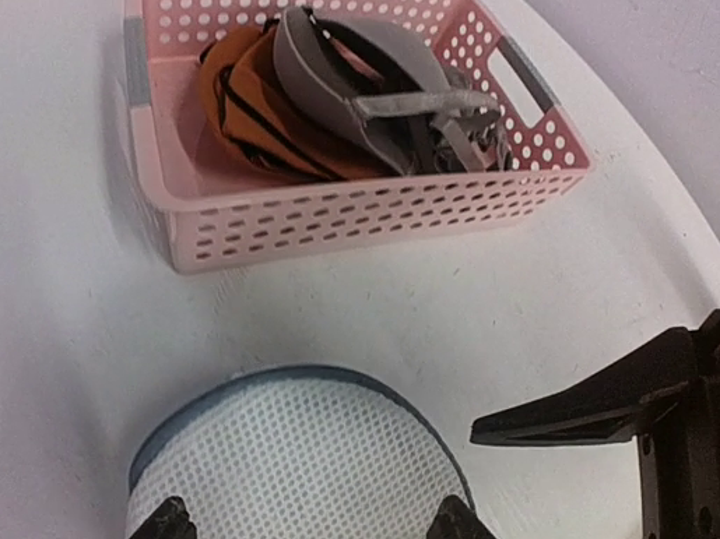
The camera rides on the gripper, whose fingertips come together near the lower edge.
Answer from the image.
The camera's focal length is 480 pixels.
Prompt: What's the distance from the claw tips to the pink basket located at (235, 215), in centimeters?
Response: Around 15.4 centimeters, I'd say.

